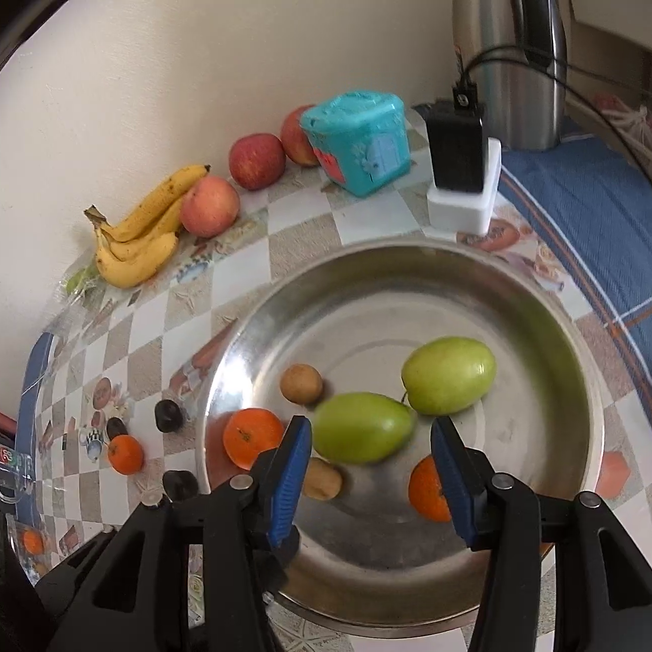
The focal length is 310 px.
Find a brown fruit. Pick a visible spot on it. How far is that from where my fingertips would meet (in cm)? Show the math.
Where the fingertips would meet: pixel (371, 430), depth: about 12.9 cm
Brown fruit: pixel (301, 383), depth: about 18.2 cm
Forward = object depth - fingertip depth = 18.2 - 12.9 = 5.3 cm
Right of the fingertips: about -4.1 cm
Down from the fingertips: about -1.3 cm
Total distance = sqrt(forward^2 + right^2 + down^2) = sqrt(5.3^2 + (-4.1)^2 + (-1.3)^2) = 6.8 cm
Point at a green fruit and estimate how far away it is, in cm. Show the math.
Position in the image: (446, 374)
Opposite edges: (405, 387), (496, 361)
Span in the image = sqrt((496 - 405)^2 + (387 - 361)^2) = 95 px
Real span: about 4.9 cm
Depth = focal length * real span / span in the image = 310 * 4.9 / 95 = 16.0 cm
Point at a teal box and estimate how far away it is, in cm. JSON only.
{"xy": [357, 132], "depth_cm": 20.8}
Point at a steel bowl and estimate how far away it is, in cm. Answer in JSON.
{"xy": [374, 569], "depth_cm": 14.1}
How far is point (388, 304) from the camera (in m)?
0.209
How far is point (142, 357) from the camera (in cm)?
26.0
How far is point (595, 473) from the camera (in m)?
0.107
